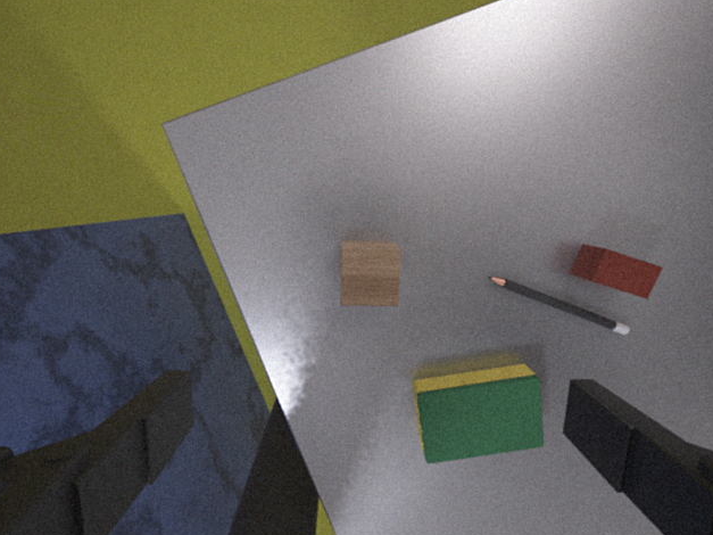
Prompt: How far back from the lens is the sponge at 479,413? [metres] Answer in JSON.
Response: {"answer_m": 0.29}

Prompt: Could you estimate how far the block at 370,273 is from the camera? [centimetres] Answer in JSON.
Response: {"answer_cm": 25}

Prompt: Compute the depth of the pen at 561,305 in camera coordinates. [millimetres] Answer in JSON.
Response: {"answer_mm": 293}

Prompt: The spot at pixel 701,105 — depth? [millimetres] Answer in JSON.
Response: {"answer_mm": 273}

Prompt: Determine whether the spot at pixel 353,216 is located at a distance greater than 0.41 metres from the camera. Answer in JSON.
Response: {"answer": false}

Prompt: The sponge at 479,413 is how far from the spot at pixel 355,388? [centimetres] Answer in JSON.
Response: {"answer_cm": 10}

